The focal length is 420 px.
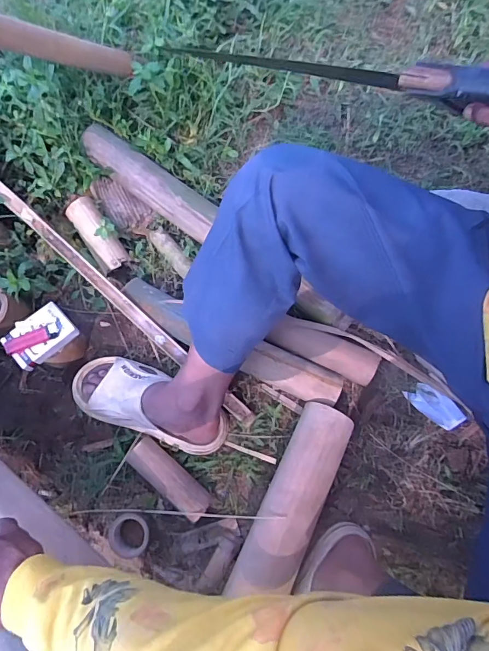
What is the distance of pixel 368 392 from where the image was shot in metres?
0.771

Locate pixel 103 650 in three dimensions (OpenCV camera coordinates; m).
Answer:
(-0.097, 0.223, 0.290)

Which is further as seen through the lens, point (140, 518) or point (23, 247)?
point (23, 247)

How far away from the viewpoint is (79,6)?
82.6 cm

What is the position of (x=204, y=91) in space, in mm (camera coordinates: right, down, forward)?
(-77, -457, 826)

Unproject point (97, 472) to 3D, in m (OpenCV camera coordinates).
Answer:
(-0.245, 0.244, 0.703)

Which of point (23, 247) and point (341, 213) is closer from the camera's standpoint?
point (341, 213)

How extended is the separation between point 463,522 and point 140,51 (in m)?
0.998

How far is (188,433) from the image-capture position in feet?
2.220

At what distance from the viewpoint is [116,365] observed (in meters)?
0.720

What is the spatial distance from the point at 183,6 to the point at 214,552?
40.25 inches

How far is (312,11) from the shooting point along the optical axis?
92.2 centimetres

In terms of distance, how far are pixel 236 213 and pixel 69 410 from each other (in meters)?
0.488

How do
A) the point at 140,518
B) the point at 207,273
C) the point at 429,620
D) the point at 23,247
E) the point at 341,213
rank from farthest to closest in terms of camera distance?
the point at 23,247, the point at 140,518, the point at 207,273, the point at 341,213, the point at 429,620

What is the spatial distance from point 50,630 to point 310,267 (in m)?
0.413

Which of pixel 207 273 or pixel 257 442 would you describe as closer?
pixel 207 273

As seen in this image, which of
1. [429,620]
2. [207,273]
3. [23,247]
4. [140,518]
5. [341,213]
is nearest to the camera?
[429,620]

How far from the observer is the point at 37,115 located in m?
0.770

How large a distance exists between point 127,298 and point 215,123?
0.408m

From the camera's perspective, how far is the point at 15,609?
0.362 m

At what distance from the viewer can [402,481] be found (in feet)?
2.360

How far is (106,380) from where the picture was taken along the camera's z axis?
2.290 feet

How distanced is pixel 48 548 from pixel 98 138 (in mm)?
666
